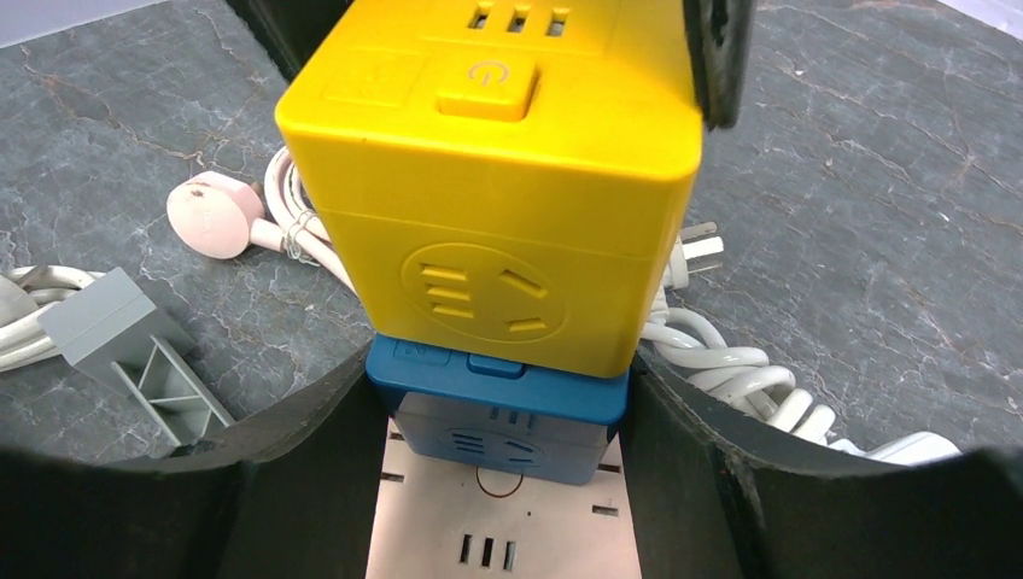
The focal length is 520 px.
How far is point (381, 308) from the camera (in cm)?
10.5
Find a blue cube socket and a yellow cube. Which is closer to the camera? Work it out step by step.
Blue cube socket: pixel (491, 413), depth ≈ 11.6 cm
Yellow cube: pixel (491, 121), depth ≈ 6.9 cm
Compare the depths: 6.9 < 11.6
Closer to the camera: yellow cube
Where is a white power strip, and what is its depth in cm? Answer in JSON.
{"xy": [551, 531], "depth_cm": 15.2}
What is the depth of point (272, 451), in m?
0.074
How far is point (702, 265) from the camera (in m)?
0.223
